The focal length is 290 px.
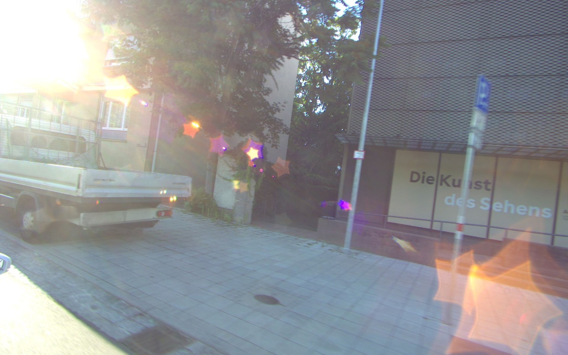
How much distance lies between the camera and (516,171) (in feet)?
29.8

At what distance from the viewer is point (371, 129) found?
1045 cm

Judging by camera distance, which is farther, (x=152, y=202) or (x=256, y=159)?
(x=256, y=159)

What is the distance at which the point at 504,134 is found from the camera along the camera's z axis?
338 inches

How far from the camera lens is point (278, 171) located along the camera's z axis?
45.9 ft

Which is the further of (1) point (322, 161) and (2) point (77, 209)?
(1) point (322, 161)

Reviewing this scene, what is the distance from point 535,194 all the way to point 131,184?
10914mm

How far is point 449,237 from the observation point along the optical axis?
29.5ft

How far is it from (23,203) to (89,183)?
214 cm

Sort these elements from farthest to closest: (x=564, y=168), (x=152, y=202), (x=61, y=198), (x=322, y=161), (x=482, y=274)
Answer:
(x=322, y=161)
(x=564, y=168)
(x=482, y=274)
(x=152, y=202)
(x=61, y=198)

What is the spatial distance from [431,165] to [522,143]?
2505mm

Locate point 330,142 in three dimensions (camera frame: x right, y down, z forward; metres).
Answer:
(4.34, -4.03, 28.12)

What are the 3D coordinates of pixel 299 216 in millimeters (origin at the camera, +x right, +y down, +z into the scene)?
(740, 1541, 14955)

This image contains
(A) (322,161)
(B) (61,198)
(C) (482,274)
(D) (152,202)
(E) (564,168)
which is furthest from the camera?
(A) (322,161)

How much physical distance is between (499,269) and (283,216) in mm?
8837

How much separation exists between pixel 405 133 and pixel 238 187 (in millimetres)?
6220

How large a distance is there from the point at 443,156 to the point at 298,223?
5805mm

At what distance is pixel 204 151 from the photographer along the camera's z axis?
49.4 ft

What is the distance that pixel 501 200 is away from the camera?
30.1ft

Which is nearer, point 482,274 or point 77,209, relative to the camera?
point 77,209

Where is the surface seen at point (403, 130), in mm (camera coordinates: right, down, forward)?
(3912, -1755, 9706)

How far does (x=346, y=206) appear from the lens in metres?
10.5

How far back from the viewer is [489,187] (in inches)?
368
